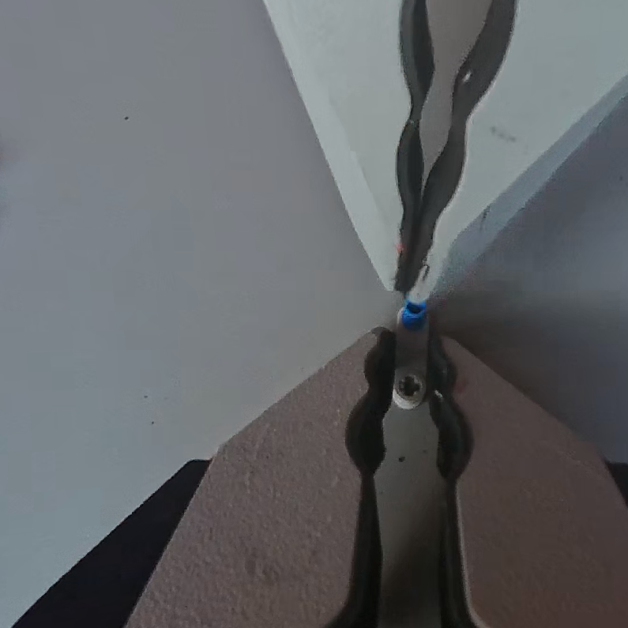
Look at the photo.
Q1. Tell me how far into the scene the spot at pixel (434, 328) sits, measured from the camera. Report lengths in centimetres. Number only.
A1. 15.4

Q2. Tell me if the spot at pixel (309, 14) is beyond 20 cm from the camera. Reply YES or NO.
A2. NO

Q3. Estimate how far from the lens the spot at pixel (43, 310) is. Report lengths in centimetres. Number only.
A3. 16.5

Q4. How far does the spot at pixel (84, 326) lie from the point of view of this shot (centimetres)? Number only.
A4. 16.3

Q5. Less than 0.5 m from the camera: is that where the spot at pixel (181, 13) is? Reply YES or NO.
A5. YES

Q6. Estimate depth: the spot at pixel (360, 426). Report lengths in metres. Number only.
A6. 0.102

